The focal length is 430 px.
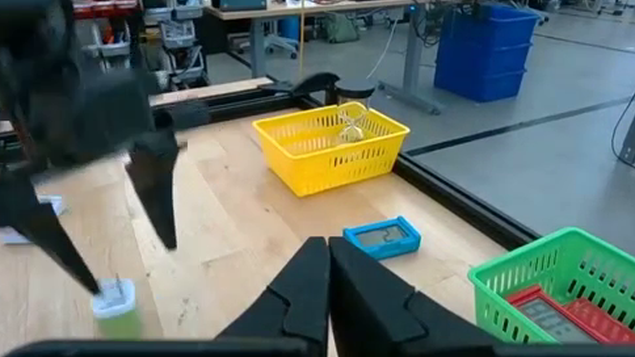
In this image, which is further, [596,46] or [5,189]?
[596,46]

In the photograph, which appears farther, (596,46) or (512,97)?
(596,46)

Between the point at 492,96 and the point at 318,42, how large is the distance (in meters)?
1.758

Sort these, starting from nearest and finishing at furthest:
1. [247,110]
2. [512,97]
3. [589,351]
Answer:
[589,351] < [247,110] < [512,97]

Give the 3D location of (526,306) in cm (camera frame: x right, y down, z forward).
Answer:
(14.0, 8.6, 29.6)

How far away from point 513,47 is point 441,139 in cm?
93.7

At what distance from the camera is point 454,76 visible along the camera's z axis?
301.2 cm

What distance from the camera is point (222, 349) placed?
0.112ft

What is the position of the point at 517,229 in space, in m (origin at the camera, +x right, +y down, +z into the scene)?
(0.177, 0.045, 0.393)

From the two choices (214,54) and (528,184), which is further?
(214,54)

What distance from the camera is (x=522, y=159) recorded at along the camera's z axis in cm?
221.9

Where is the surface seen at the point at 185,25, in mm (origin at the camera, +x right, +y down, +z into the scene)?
(-626, -722, 1966)

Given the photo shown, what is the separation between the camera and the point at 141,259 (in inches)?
14.75

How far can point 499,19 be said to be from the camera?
269.3 cm

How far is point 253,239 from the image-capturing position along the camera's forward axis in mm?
405

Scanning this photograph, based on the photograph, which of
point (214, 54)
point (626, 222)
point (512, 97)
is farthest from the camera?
point (214, 54)

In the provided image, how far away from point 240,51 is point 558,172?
250.4cm

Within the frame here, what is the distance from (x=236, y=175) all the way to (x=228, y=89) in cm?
30.5

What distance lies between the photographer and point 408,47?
2772mm

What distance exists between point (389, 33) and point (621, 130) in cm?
223.6

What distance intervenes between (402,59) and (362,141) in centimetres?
333.5

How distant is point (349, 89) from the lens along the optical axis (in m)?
0.485

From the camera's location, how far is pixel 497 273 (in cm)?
29.6
